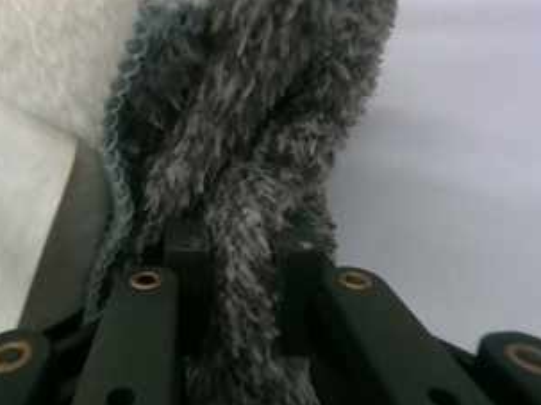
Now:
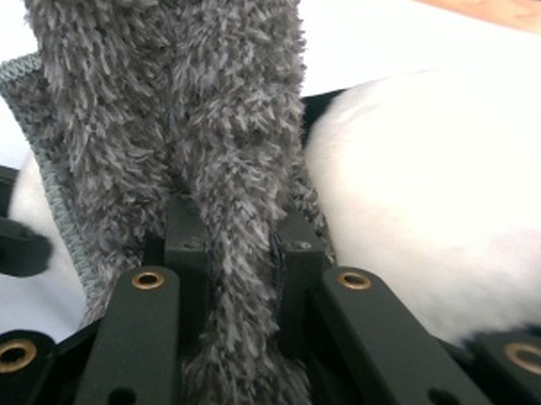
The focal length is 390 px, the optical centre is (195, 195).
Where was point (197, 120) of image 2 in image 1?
moved
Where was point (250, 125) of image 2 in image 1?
moved
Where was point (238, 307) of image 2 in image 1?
moved
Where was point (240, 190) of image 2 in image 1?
moved
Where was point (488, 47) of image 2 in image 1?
out of view
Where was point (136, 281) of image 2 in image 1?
on the gripper
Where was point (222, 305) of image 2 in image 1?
moved
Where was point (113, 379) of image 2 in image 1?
on the gripper
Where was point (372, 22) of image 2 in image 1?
out of view
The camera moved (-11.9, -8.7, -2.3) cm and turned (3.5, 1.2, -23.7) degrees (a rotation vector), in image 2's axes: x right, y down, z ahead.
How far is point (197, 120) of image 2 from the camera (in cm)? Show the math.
Same point in image 1: it moved, so can't triangulate
Estimated depth: about 8.9 cm
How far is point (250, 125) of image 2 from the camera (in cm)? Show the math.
Same point in image 1: it moved, so can't triangulate
Estimated depth: about 8.5 cm
